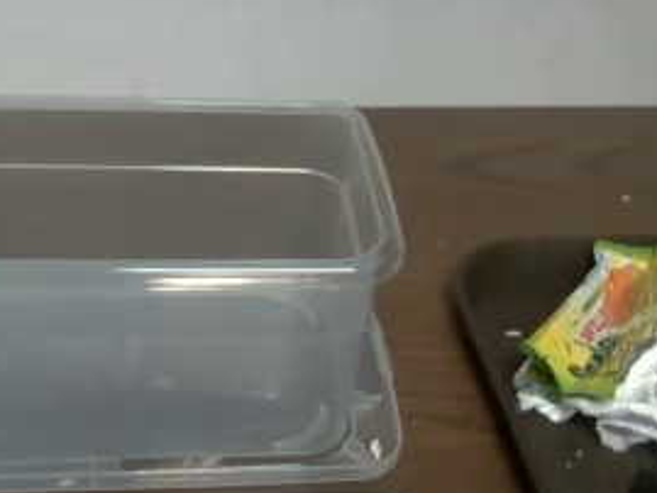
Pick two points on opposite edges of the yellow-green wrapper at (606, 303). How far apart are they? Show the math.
Physical size ≈ 3.8 cm
Edge pixels: (579, 285), (651, 335)
Apparent size = √((651 - 579)² + (335 - 285)²) = 88 px
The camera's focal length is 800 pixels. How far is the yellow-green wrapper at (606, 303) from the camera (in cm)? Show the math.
Depth = focal length × physical size / apparent size = 800 × 3.8 / 88 = 34.5 cm
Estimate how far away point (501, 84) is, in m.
0.62
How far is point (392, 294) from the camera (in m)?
0.41
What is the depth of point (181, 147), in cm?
36.9
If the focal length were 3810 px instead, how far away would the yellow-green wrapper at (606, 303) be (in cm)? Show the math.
Depth = focal length × physical size / apparent size = 3810 × 3.8 / 88 = 164.5 cm
